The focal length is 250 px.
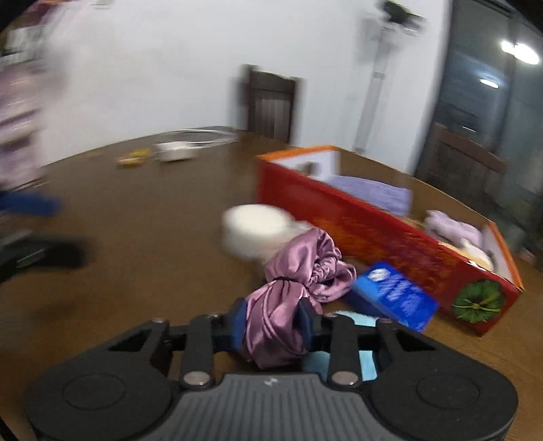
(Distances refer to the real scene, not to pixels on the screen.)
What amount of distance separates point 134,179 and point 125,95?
329 mm

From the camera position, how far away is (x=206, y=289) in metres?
0.201

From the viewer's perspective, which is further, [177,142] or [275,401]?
[177,142]

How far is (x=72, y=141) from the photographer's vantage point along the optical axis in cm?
41.4

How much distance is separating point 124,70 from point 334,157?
1.784 ft

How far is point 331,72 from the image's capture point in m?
1.229

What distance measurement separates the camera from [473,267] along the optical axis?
18.1 cm

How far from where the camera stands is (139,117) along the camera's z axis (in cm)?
54.2

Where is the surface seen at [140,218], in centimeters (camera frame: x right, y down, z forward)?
(-15.5, -3.1, 26.7)

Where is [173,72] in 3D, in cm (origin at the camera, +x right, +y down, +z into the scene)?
(-27.5, -48.3, 54.1)

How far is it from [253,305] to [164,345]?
2.59 inches

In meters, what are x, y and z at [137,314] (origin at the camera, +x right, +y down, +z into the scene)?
(-0.101, 0.052, 0.165)

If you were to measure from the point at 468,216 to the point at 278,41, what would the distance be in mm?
948

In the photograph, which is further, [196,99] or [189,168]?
[196,99]

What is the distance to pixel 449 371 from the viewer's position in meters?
0.048

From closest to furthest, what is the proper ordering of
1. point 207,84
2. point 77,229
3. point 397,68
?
point 77,229
point 207,84
point 397,68

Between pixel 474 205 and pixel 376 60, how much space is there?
123.3 centimetres

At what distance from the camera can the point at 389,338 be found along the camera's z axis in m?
0.073

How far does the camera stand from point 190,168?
417mm

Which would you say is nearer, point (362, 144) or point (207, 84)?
point (207, 84)

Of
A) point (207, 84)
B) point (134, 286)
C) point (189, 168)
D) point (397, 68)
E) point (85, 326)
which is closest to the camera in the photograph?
point (85, 326)

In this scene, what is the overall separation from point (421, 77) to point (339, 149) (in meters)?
1.560

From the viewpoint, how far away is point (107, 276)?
18.7cm
